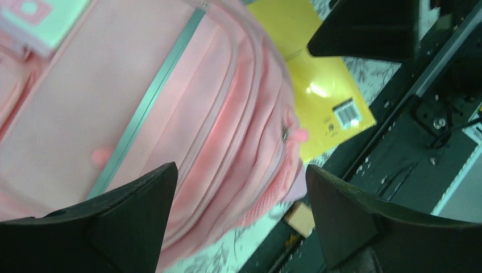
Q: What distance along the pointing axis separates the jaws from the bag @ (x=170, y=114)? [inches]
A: 2.6
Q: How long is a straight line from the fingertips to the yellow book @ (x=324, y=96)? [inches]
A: 8.4
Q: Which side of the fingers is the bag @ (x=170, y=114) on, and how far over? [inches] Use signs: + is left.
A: 2.3
